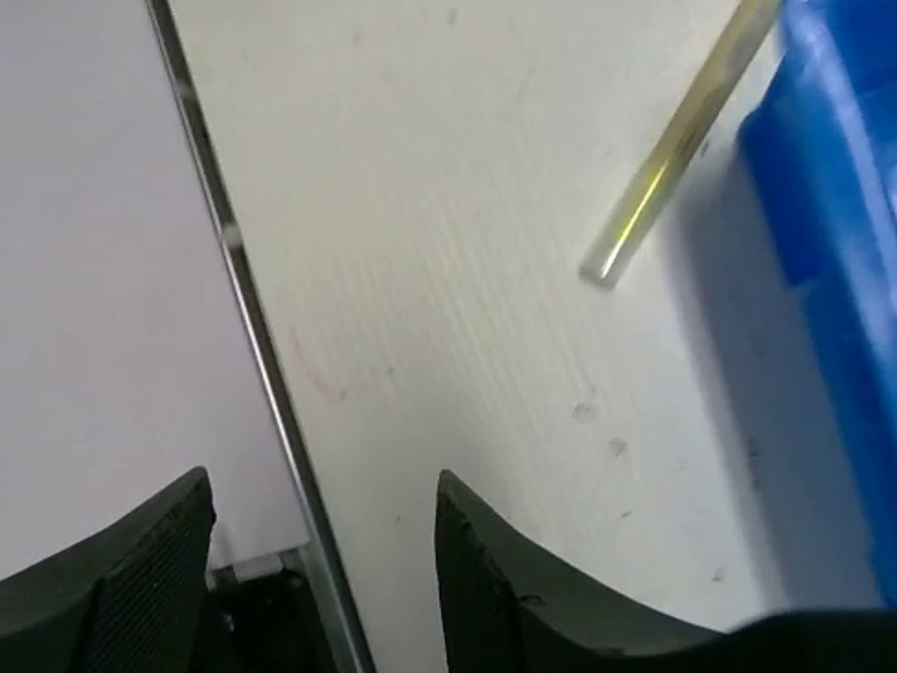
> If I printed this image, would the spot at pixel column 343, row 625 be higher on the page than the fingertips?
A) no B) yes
A) no
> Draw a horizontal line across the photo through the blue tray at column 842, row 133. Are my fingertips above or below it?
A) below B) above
A) below
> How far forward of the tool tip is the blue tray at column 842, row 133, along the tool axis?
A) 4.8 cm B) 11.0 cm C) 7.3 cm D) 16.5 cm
A) 4.8 cm
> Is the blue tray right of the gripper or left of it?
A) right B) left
A) right
